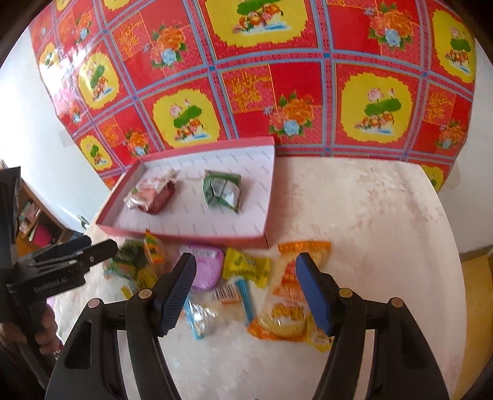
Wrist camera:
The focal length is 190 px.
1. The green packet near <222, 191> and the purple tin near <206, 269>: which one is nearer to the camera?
the purple tin
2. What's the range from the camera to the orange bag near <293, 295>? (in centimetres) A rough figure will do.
14 centimetres
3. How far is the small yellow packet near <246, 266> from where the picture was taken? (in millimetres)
165 millimetres
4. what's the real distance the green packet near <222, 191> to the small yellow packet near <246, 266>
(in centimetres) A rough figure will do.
10 centimetres
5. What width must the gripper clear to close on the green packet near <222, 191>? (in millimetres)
47 millimetres
